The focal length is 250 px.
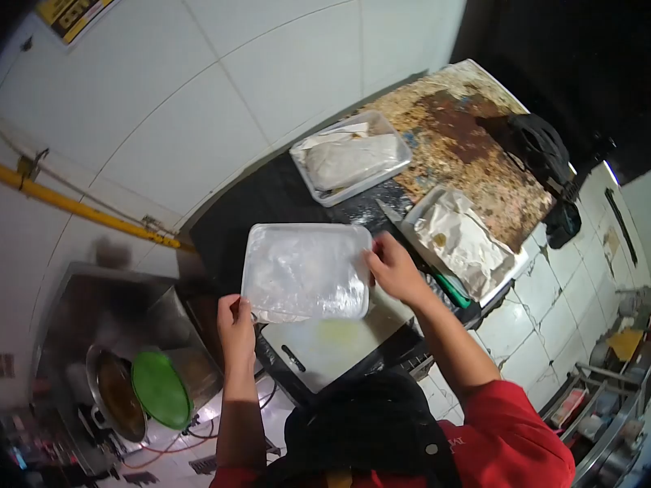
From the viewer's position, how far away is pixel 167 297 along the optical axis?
90.5 centimetres

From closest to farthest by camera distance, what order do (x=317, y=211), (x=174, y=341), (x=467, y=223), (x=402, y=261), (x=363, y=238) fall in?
1. (x=402, y=261)
2. (x=363, y=238)
3. (x=467, y=223)
4. (x=317, y=211)
5. (x=174, y=341)

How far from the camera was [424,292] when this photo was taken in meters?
0.37

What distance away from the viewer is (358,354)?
50.9 centimetres

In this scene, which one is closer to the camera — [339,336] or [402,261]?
[402,261]

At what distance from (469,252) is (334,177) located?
333 mm

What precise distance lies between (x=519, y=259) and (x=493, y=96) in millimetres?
560

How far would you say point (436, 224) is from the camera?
496 mm

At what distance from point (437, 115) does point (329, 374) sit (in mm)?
743

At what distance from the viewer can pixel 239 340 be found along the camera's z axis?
39.3cm

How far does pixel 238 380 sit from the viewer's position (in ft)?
1.18

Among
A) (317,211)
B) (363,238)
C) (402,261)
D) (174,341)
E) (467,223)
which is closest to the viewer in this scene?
(402,261)

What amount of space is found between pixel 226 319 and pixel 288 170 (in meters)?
0.37

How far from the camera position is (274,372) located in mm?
527

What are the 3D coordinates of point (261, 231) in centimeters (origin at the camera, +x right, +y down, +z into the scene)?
(-12.9, -2.6, 49.0)

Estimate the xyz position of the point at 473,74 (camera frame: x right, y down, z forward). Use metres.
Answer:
(0.530, -0.621, 0.631)

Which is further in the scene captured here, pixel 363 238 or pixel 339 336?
pixel 339 336

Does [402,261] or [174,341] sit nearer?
[402,261]

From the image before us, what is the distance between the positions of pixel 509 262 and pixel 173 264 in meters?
1.24

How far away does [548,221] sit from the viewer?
1.39m

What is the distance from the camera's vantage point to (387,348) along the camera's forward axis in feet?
1.66

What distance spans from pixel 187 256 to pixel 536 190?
1.41m

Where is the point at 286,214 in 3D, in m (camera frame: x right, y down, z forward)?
(-0.096, -0.073, 0.610)
